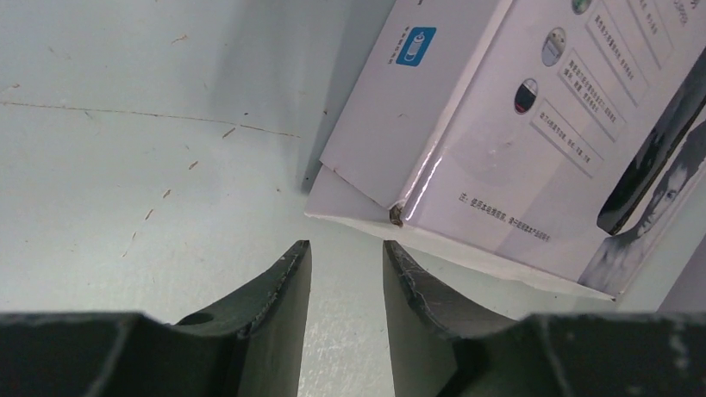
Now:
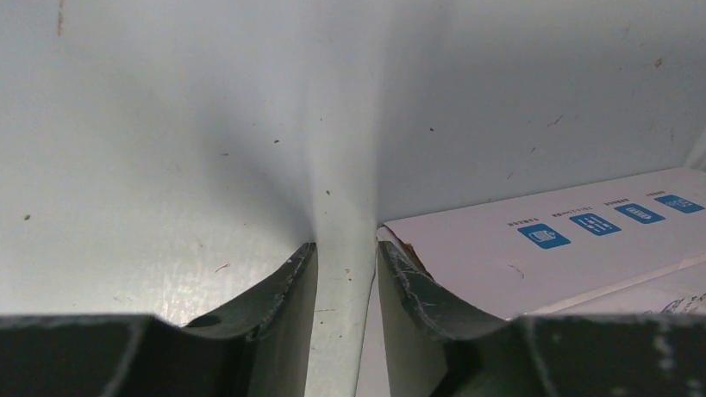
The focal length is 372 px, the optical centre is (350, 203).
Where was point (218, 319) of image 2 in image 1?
on the gripper
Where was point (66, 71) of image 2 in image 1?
out of view
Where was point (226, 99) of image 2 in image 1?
out of view
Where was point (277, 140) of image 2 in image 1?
out of view
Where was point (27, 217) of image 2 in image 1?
out of view
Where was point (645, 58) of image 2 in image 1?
out of view
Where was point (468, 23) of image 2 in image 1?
out of view
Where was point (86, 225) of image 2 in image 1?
out of view
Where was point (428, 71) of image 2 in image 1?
out of view
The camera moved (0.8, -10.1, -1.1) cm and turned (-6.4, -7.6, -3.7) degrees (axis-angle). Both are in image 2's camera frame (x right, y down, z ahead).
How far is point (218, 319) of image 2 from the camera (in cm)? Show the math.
Same point in image 1: it moves with the camera, so can't triangulate
Depth by eye ≈ 7.3 cm
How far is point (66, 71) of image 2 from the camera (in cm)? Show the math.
Same point in image 1: out of view, so can't triangulate
Depth by eye ≈ 9.3 cm
